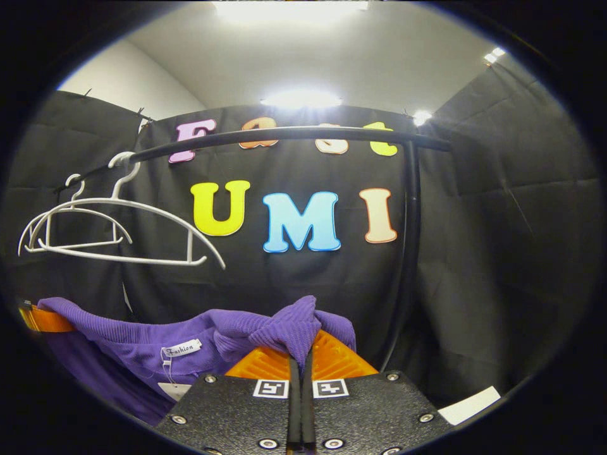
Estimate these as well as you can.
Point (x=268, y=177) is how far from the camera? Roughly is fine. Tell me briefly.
Estimated at 974 millimetres.
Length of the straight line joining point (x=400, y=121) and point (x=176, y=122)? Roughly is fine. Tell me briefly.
Around 1470 millimetres, point to point.
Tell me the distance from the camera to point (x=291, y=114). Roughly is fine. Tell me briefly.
Around 1021 millimetres.
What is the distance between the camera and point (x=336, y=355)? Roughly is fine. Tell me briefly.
Around 87 millimetres.
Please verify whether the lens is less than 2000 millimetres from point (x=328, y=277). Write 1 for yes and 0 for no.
1
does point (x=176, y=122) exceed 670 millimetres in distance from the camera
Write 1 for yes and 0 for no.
1
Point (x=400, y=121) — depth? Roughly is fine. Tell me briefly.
1038 millimetres or so.
